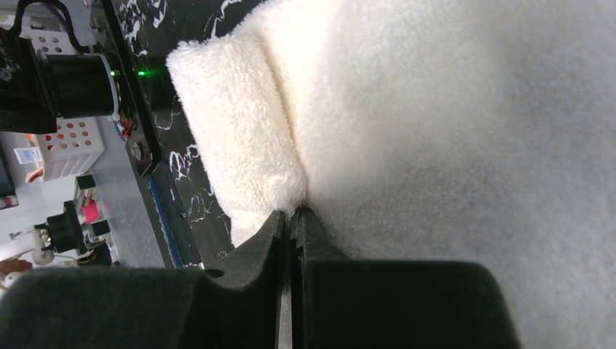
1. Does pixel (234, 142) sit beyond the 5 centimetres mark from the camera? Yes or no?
Yes
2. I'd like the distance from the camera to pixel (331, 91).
12.0 centimetres
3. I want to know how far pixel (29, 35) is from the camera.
45.3 centimetres
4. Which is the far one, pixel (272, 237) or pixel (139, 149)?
Pixel (139, 149)
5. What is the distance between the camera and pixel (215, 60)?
13.2 centimetres
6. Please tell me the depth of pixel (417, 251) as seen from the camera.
10.1 centimetres
